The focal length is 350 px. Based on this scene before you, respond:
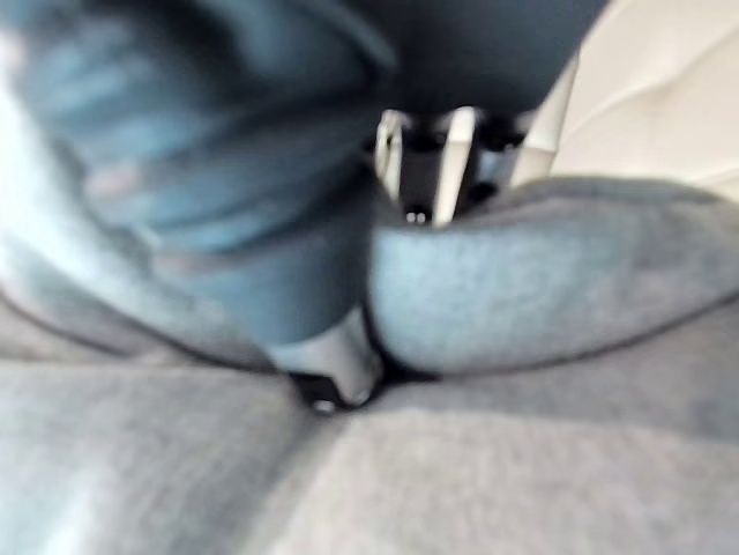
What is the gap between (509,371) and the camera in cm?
7.7

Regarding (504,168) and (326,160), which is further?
(504,168)

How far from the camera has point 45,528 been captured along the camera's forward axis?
0.06 m

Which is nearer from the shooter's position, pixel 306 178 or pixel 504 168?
pixel 306 178

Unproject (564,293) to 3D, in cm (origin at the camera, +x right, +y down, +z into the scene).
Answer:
(4.1, 0.0, 7.0)

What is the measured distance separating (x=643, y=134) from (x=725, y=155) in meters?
0.14

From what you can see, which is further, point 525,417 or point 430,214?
point 430,214

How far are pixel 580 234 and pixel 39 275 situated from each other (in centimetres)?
11.4

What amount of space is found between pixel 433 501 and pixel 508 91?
0.08 m

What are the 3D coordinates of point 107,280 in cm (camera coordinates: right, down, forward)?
(-5.4, -0.2, 7.5)

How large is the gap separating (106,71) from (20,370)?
7.7cm

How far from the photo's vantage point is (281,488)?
0.224ft

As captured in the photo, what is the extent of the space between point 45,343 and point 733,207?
0.536ft

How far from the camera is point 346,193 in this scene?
6.4 centimetres

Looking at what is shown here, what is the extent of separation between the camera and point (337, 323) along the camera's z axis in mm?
71

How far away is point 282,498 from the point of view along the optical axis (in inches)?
2.63

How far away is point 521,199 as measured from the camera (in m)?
0.07

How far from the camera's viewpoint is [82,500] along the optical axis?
0.212 feet

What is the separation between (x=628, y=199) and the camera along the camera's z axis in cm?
7.3

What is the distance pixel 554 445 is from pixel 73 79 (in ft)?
0.32

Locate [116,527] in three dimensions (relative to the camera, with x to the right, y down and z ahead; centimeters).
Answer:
(-4.3, 4.2, 6.1)
